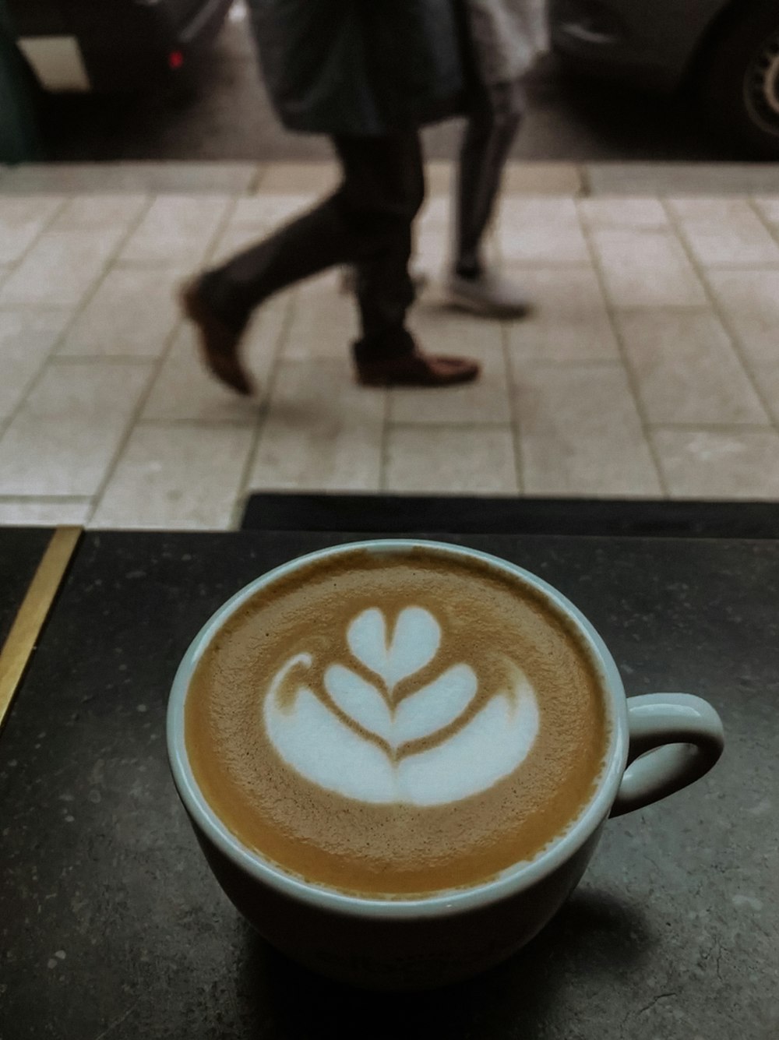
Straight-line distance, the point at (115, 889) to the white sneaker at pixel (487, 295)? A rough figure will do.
8 ft
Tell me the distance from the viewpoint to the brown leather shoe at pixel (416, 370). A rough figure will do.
10 ft
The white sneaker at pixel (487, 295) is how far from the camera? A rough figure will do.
11 ft
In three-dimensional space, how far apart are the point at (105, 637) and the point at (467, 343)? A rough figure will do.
7 ft
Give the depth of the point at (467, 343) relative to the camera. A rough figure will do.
11 ft
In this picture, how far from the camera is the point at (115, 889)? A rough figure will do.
4 ft
